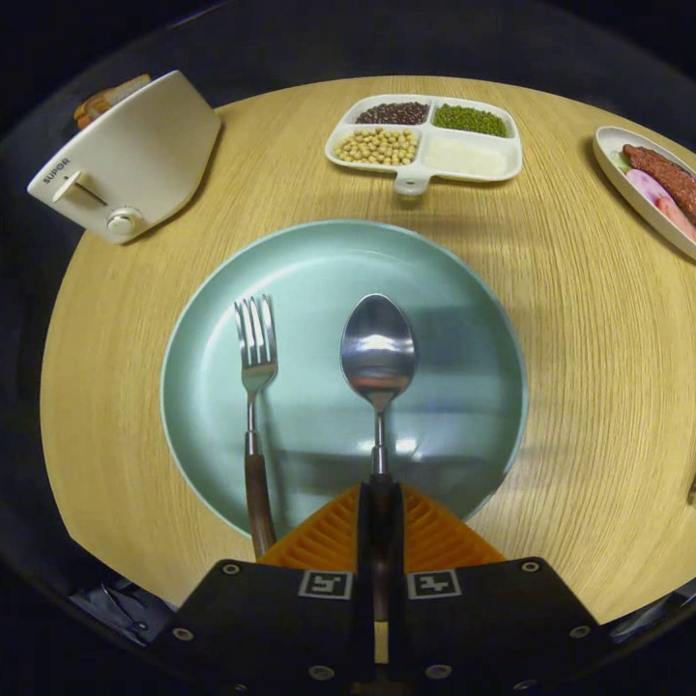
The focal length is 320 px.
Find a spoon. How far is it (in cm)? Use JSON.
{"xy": [376, 344], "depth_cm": 16.9}
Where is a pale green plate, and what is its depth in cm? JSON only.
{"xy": [329, 262], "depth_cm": 19.0}
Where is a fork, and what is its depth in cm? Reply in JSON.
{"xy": [255, 325], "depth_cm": 18.7}
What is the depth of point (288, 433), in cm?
17.7
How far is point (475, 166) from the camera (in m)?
0.197
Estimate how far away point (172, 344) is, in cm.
16.6
